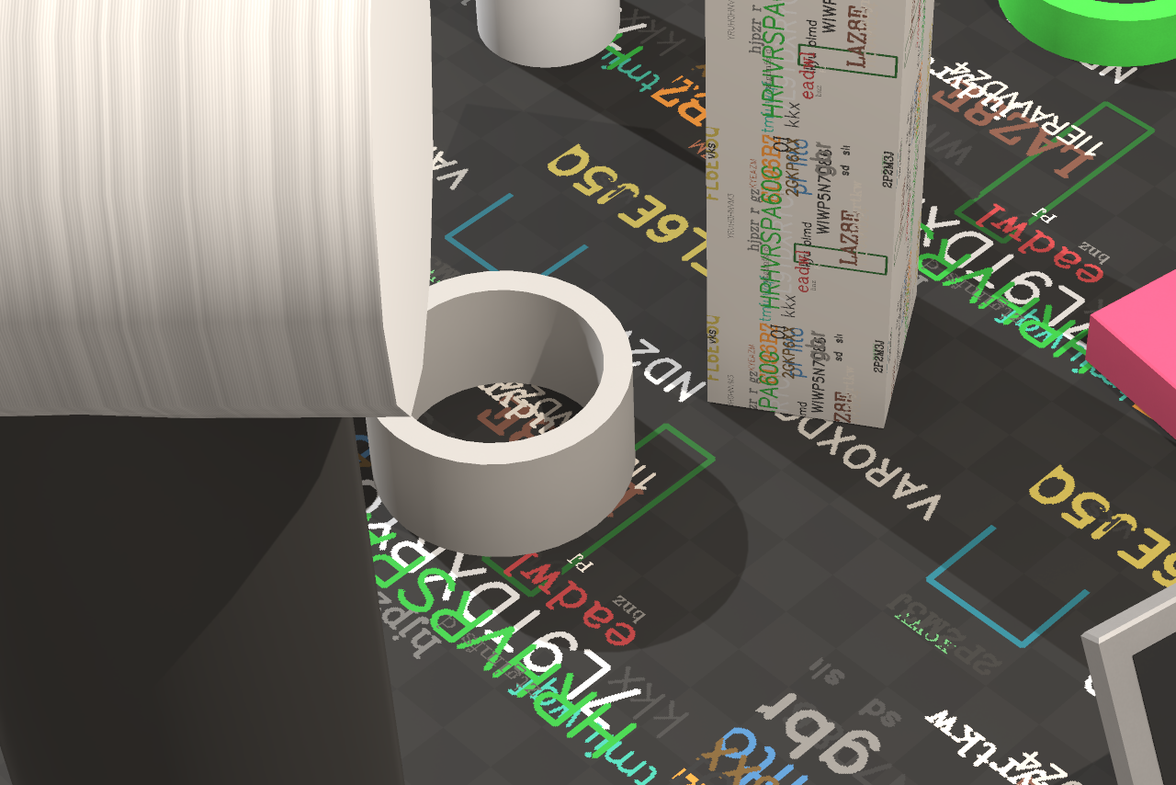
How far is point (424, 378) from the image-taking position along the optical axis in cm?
115.4

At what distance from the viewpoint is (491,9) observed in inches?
50.85

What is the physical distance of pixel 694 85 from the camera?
129.0cm

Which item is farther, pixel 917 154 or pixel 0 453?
pixel 917 154

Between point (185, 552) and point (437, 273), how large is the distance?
0.668 m

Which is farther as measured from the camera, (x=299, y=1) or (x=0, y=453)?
(x=0, y=453)

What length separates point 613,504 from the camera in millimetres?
1126

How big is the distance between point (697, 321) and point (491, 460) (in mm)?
144

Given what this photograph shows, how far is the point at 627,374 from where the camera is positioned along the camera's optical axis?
110.8 centimetres

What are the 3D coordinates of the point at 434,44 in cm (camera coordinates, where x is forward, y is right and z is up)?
(131.3, -6.4, 14.5)

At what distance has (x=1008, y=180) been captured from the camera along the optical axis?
4.080 ft

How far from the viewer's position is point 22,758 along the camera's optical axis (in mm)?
619

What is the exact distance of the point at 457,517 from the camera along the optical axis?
1.103 metres

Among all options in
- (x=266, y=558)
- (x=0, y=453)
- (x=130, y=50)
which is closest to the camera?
(x=130, y=50)

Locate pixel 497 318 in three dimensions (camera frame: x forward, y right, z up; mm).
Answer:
(1150, -33, 27)

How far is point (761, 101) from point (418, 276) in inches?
20.71

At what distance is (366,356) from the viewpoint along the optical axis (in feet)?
1.603

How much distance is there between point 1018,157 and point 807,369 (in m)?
0.169

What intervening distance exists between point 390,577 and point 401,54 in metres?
0.610

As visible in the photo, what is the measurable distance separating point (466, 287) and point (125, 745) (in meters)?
0.558

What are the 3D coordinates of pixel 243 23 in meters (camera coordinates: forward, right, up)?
(0.466, -0.051, 0.055)

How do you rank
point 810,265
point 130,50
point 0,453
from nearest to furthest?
point 130,50, point 0,453, point 810,265

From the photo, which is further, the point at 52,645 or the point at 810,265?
the point at 810,265
